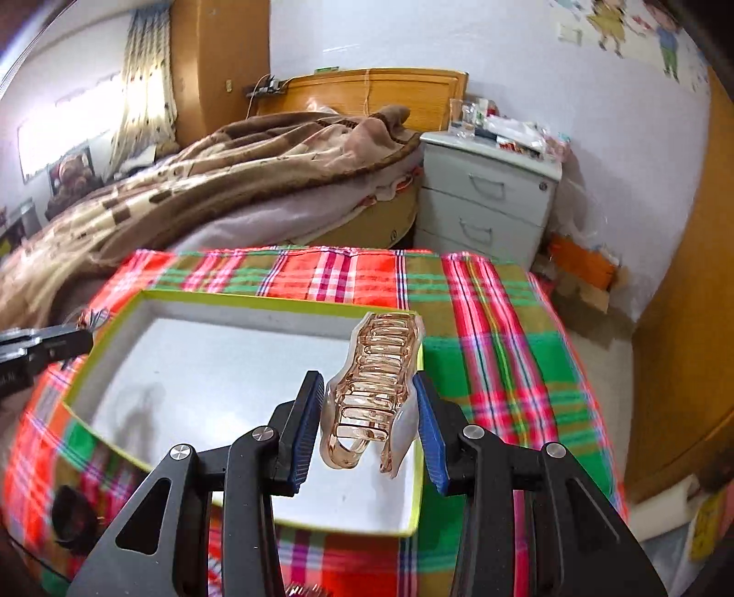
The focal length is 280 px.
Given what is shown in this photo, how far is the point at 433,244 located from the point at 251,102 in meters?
1.644

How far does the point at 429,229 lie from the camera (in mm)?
837

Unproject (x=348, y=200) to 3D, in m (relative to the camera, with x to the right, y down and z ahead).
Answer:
(-0.038, -0.252, 0.628)

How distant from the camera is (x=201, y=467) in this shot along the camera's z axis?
2.46 inches

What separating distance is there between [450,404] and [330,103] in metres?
1.586

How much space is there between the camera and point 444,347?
0.730 ft

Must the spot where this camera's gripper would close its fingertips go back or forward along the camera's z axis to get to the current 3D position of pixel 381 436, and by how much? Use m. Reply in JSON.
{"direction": "back", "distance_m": 0.030}

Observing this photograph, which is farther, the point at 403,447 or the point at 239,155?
the point at 239,155

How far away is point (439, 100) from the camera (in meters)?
0.873

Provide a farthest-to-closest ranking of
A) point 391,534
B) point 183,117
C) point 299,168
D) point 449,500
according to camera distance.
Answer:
point 183,117 → point 299,168 → point 449,500 → point 391,534

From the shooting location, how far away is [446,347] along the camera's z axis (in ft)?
0.730

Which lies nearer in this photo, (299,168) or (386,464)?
(386,464)

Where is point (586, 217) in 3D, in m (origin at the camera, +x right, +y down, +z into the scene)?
(0.786, -0.324, 0.738)

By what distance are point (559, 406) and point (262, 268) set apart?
0.313 metres

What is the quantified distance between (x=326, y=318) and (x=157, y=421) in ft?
0.528

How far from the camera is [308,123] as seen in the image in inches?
35.75

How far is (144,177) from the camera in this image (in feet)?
2.572

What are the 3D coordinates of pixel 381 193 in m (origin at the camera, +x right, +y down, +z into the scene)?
(0.046, -0.314, 0.729)

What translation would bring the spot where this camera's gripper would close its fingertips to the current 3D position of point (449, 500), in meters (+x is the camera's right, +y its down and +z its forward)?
(0.049, 0.077, 0.004)

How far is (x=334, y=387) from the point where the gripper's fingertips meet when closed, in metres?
0.021

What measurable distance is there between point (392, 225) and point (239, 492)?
0.817 metres

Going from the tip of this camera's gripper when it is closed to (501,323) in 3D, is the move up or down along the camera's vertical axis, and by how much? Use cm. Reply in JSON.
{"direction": "up", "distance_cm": 2.3}

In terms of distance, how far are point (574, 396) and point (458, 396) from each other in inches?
4.13

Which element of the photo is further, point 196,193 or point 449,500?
point 196,193

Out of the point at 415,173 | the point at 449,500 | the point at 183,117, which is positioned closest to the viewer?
the point at 449,500

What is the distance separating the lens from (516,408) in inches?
6.90

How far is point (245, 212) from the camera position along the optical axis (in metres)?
0.484
